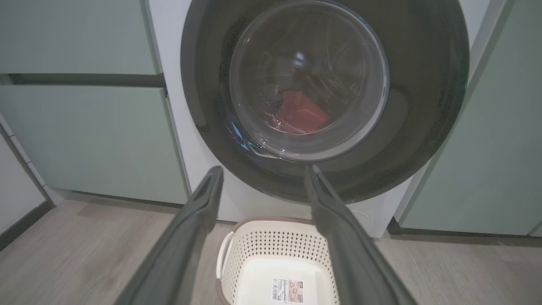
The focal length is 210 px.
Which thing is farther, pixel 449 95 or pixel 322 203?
pixel 449 95

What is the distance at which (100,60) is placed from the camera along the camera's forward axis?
17.52 inches

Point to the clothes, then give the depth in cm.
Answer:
(300, 112), 48.2 cm

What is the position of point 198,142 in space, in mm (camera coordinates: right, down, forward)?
(-181, -10, 531)

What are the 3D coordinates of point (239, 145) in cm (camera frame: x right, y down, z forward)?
(-7.1, -0.4, 49.4)

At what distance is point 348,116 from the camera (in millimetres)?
455

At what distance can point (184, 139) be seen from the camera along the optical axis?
53.3cm

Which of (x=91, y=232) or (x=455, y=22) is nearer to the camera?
(x=455, y=22)

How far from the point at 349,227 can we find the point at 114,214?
97.2cm

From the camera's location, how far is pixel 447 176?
494 mm

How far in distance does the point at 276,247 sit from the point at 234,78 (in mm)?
473

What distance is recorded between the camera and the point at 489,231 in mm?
582

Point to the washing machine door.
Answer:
(423, 105)

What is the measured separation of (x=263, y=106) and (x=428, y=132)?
0.32m

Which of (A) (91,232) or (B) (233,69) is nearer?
(B) (233,69)

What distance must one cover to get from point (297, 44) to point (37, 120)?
76.4 centimetres

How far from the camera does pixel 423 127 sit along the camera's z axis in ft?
1.10

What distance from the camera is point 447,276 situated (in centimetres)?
56.5

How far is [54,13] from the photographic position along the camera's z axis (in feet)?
1.31
